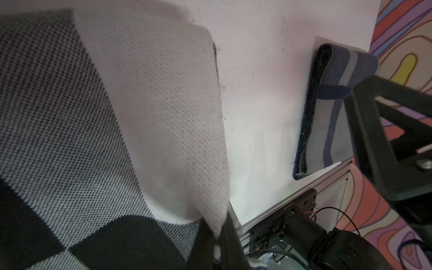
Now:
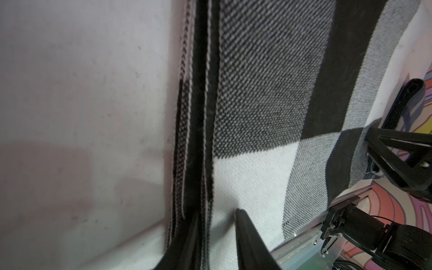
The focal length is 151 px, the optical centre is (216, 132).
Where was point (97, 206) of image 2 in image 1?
out of view
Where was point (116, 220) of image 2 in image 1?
out of view
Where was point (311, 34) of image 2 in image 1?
out of view
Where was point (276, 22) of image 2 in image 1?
out of view
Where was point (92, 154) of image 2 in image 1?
out of view
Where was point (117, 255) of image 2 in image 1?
out of view
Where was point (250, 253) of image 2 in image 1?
on the gripper
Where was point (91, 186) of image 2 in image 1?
out of view
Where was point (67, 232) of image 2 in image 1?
out of view
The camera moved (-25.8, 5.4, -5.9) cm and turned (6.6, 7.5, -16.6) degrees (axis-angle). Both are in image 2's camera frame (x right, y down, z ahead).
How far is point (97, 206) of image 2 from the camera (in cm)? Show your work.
Match in image 1: out of view, so can't triangulate
Depth ≈ 7.0 cm
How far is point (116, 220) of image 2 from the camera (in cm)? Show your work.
Match in image 1: out of view, so can't triangulate
Depth ≈ 7.7 cm
